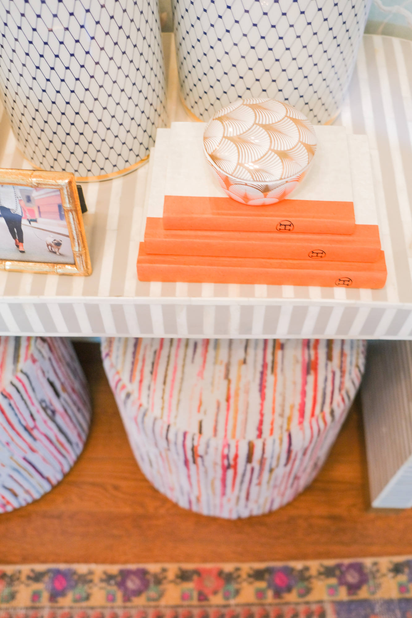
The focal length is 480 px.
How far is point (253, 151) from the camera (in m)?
0.59
